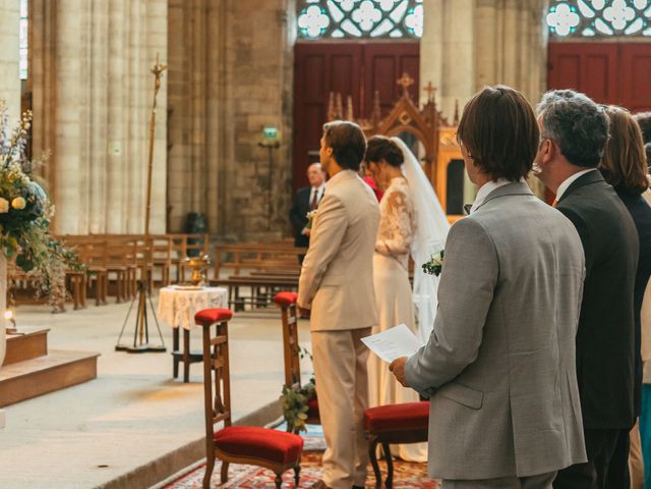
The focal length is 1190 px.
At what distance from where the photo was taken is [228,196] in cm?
2528

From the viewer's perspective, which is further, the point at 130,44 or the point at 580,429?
the point at 130,44

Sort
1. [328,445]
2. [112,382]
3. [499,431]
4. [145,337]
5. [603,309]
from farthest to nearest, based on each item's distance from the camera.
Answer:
[145,337]
[112,382]
[328,445]
[603,309]
[499,431]

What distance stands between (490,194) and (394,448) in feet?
14.5

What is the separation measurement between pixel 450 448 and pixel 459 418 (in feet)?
0.26

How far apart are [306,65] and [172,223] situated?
482 centimetres

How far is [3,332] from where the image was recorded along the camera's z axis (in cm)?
710

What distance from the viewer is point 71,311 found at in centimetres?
1482

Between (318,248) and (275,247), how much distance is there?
12.2 m

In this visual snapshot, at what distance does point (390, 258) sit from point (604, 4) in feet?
68.9

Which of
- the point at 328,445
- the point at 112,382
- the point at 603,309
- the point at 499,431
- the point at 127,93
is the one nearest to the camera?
the point at 499,431

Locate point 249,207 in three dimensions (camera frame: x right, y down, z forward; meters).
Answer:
(-1.61, -0.79, 25.31)

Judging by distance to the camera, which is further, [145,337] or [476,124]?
[145,337]

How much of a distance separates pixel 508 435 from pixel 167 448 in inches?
155

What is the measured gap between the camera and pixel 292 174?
26.3 m

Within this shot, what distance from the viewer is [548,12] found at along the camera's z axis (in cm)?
2612

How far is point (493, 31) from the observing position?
24031 millimetres

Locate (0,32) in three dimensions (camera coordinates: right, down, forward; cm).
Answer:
(-354, -231, 1300)

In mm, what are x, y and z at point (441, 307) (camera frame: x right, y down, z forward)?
(283, 152, 2900)

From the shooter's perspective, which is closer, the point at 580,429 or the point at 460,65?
the point at 580,429

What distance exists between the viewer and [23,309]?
14789mm

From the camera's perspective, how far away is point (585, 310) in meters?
3.53

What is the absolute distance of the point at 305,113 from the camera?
26578mm
